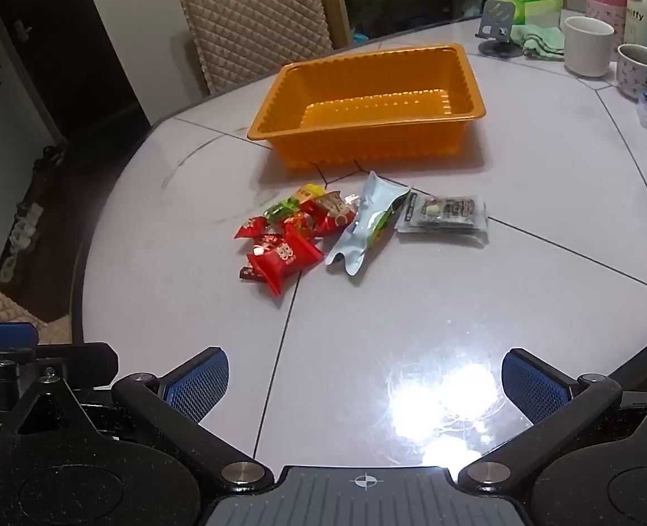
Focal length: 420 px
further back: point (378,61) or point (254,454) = Point (378,61)
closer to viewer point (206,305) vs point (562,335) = Point (562,335)
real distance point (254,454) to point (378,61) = 54 cm
